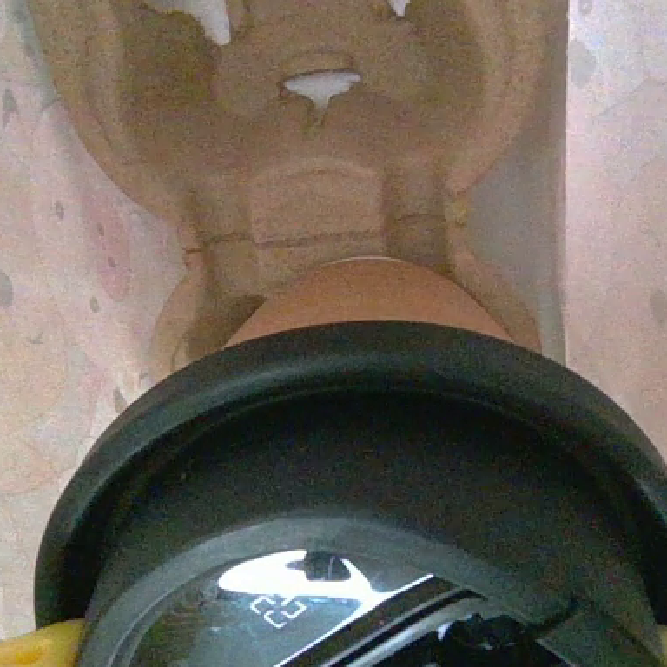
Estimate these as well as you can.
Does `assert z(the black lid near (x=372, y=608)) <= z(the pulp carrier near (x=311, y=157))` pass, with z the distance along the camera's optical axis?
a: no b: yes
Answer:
b
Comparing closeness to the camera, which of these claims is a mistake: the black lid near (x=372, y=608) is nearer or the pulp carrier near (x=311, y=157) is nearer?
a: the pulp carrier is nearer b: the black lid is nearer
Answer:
a
